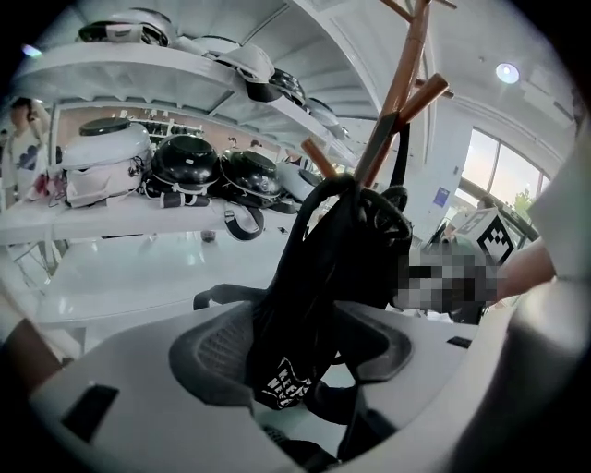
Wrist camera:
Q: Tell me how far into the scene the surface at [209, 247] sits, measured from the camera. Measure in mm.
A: 949 mm
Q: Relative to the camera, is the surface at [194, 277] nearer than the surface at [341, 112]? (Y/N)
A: Y
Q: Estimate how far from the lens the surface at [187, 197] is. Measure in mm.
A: 430 mm
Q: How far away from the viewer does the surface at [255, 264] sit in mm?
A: 1013 mm
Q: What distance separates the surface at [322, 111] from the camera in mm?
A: 651 mm
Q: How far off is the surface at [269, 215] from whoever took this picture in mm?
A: 652 mm
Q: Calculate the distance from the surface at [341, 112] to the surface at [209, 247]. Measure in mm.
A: 1708 mm
